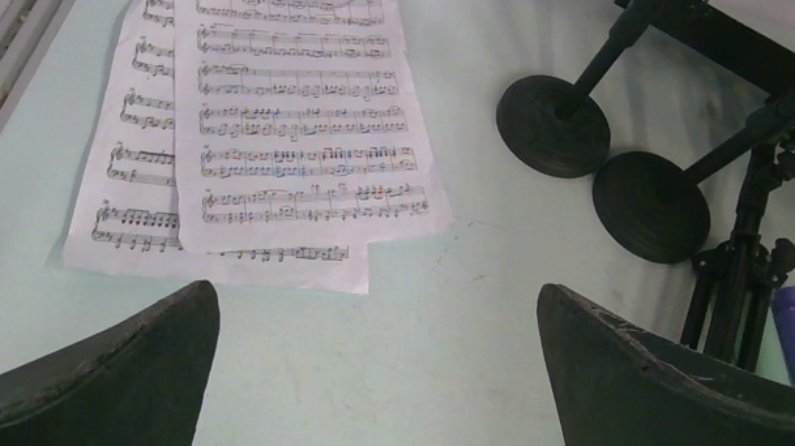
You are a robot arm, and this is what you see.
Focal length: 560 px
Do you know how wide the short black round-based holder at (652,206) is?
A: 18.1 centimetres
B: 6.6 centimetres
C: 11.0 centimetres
C: 11.0 centimetres
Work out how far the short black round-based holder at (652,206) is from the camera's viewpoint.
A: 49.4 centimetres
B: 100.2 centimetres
A: 49.4 centimetres
